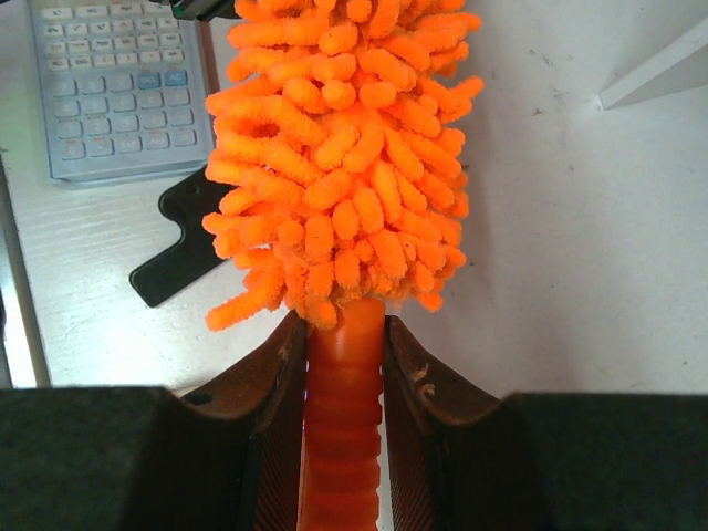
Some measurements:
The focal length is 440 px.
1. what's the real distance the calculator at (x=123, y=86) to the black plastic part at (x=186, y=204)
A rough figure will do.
7cm
